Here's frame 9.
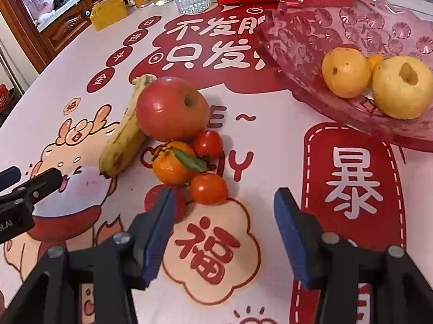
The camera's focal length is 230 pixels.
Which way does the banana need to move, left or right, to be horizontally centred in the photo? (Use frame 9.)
right

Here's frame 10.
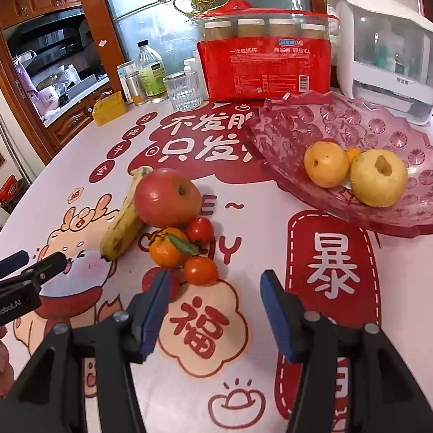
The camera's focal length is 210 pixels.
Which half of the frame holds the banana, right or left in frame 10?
left

